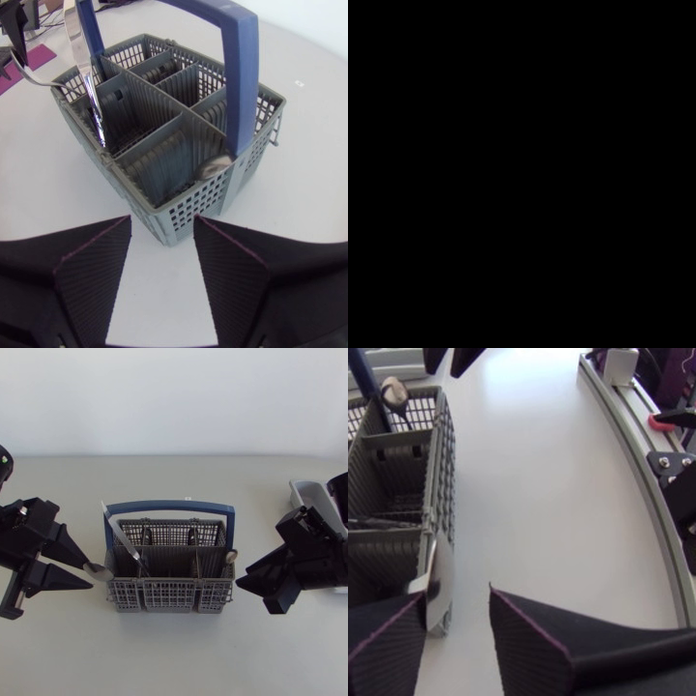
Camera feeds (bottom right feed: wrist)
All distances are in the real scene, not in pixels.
Q: How far is it from the point at (487, 354) over to the point at (532, 531)?
A: 422 mm
Q: How far is the point at (476, 561) from where the picture was taken?
A: 285 mm
Q: Is the point at (438, 474) farther from the camera than the point at (528, 454), or is it the other way around?
A: the point at (528, 454)
Q: Estimate depth: the point at (532, 531).
A: 309 mm
Q: Camera-to-point at (686, 416) range?
A: 347 mm
Q: Estimate depth: the point at (487, 354).
A: 522 mm
